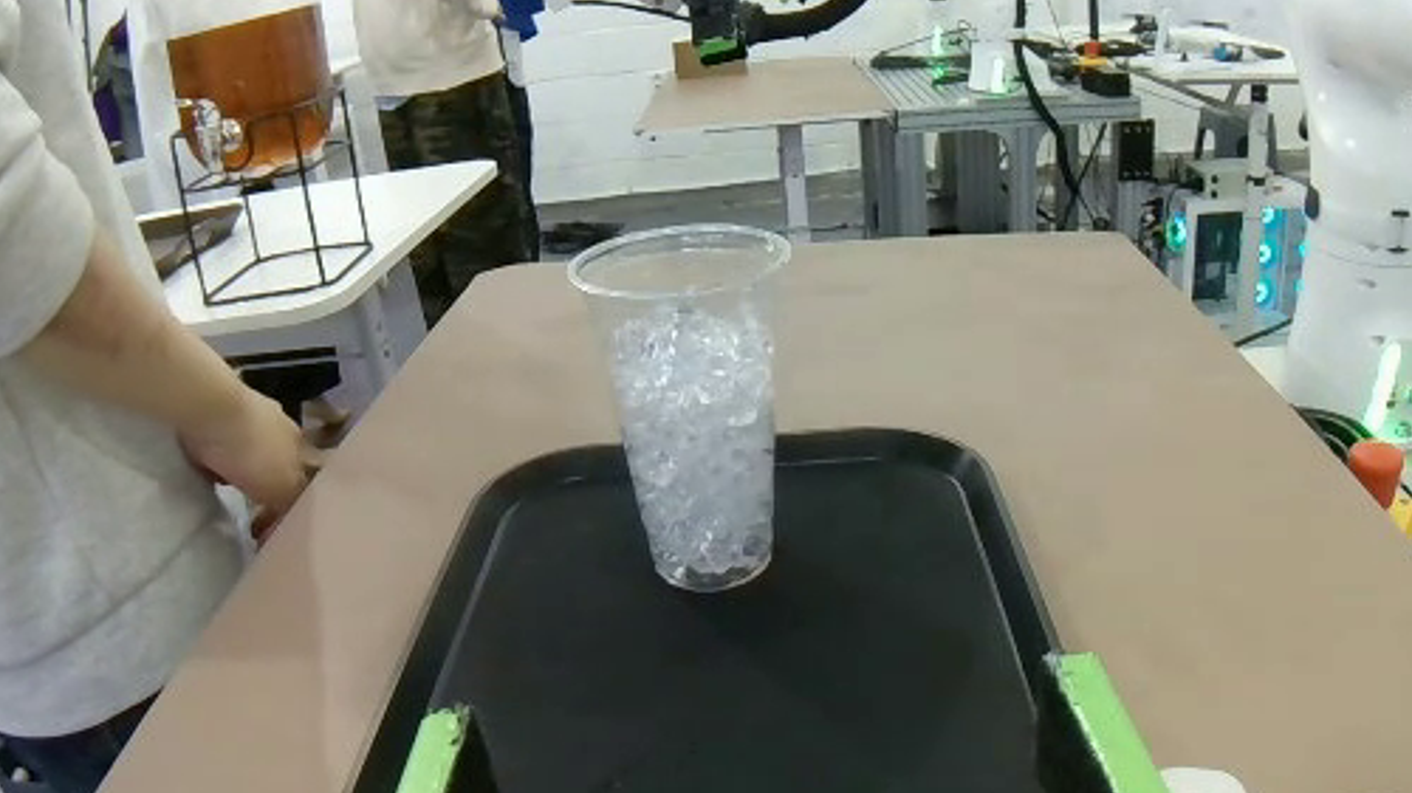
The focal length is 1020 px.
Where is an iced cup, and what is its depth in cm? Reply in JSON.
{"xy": [673, 309], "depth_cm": 38.8}
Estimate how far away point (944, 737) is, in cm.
36.0
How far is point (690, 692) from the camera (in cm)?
39.6
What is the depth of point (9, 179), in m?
0.36
